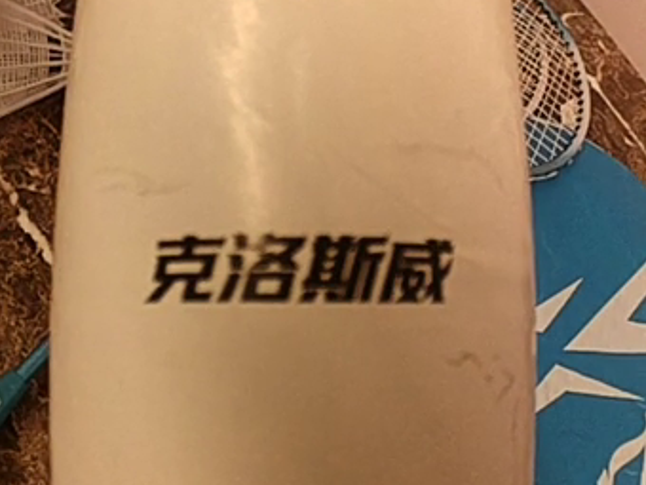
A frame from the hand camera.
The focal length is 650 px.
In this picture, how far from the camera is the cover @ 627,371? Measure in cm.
31.1 centimeters.
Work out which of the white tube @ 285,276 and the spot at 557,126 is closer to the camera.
The white tube @ 285,276.
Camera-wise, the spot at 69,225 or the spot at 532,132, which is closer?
The spot at 69,225.
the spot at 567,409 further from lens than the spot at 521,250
Yes.
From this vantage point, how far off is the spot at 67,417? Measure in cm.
5.9 centimeters.
